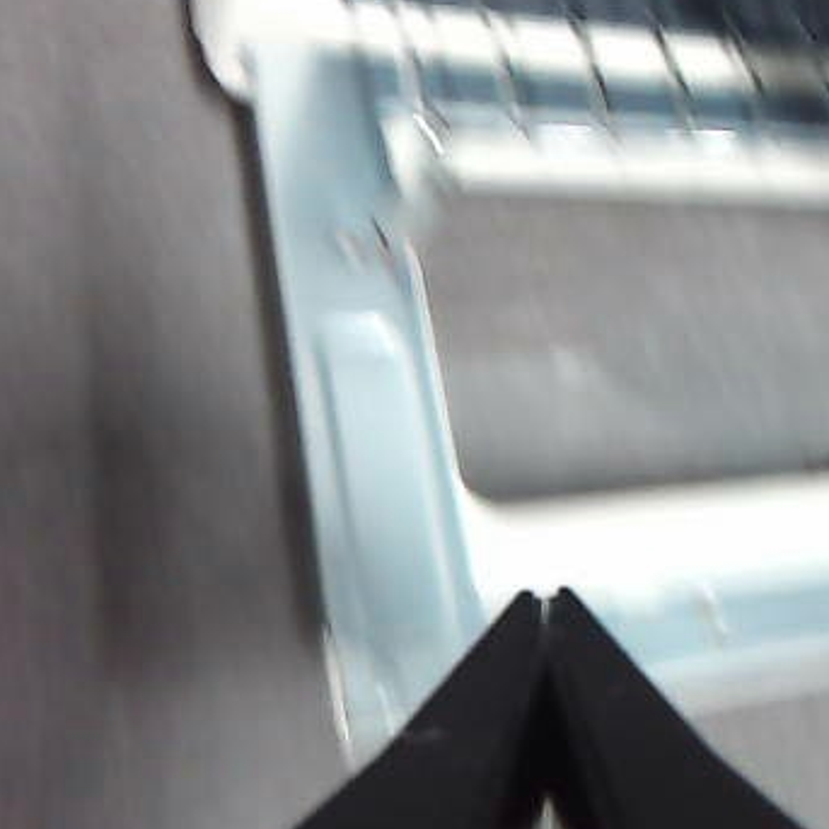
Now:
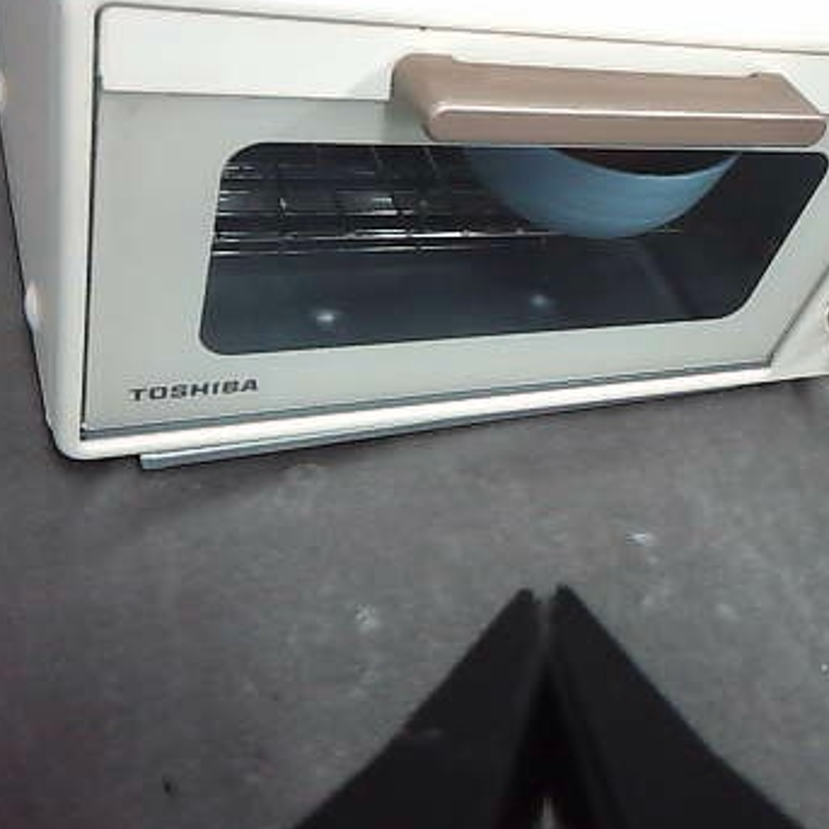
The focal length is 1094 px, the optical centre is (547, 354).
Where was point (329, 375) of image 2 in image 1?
[567, 33]
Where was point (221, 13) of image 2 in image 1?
out of view
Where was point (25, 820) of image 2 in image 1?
[150, 539]
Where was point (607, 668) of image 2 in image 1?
on the gripper
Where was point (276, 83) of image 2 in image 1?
out of view
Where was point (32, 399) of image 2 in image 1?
out of view
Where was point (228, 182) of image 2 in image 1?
out of view
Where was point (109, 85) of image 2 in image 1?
out of view
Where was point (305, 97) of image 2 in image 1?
out of view
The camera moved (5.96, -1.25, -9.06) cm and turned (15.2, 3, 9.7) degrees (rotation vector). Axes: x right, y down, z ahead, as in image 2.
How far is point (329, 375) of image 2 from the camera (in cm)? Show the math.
In image 1: (567, 33)
Lens distortion: small
Without the rotation = (567, 33) rotated by (-15.2, -3, -9.7) degrees = (482, 336)
Parallax in x = 482 − 329 = 153 px
Pixels from centre = 482 − 547 = -65 px
Depth = (focal length × move right − pixels from centre × move ahead) / parallax = (1094 × 5.96 − (-65) × (-9.06)) / 153 = (6520.24 − 588.9) / 153 = 5931.34 / 153 = 38.8 cm
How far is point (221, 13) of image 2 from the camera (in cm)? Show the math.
In image 1: out of view, so can't triangulate
Depth ≈ 26.7 cm
